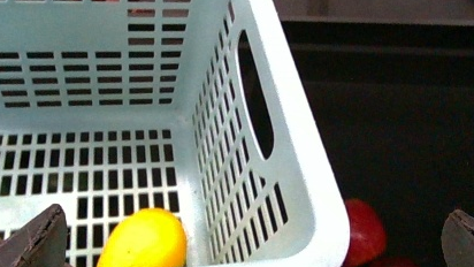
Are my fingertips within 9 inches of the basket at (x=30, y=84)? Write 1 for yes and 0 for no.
0
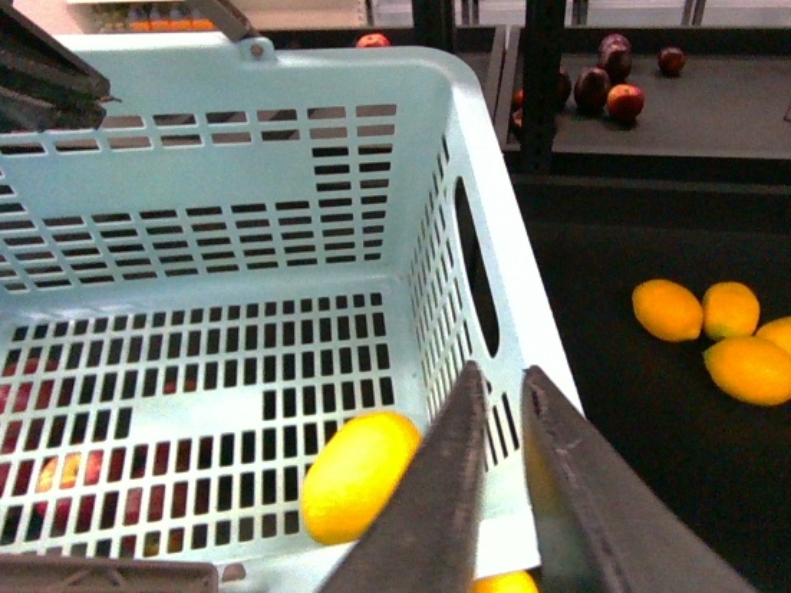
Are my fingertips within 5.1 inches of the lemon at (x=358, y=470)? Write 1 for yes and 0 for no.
0
